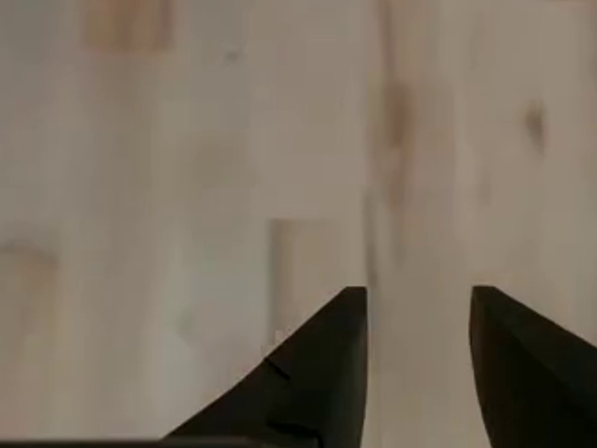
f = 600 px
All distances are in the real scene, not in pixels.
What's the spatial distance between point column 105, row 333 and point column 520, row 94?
About 0.22 m.
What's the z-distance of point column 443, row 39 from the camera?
About 0.28 m.
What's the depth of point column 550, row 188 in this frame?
About 0.27 m.
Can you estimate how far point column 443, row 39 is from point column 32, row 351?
About 0.23 m.
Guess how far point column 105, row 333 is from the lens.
About 0.26 m.
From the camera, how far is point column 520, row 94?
About 0.27 m.
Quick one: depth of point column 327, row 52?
About 0.28 m.
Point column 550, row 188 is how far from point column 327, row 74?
About 0.12 m.
